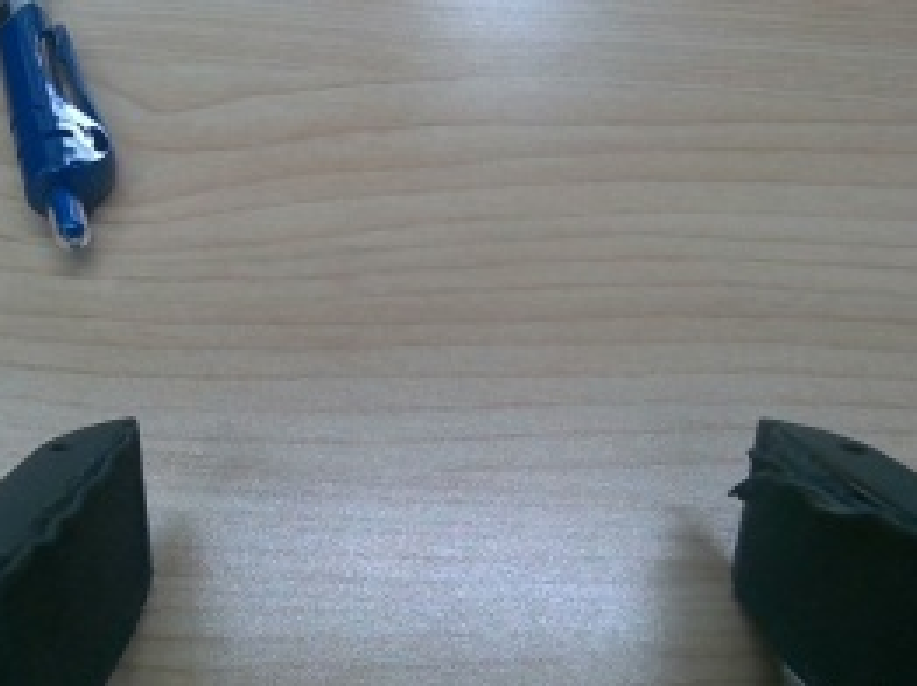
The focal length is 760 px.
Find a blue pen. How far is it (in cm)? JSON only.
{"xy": [64, 152], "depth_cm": 13.1}
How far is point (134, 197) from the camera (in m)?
0.138
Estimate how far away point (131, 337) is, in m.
0.123
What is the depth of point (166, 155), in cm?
14.3
